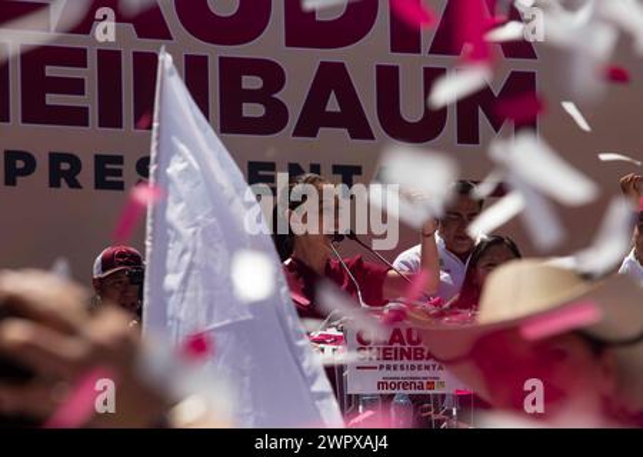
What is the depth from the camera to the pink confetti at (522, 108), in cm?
900.2
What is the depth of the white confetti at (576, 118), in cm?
928.3
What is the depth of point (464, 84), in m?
9.10
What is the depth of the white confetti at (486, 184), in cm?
844.4
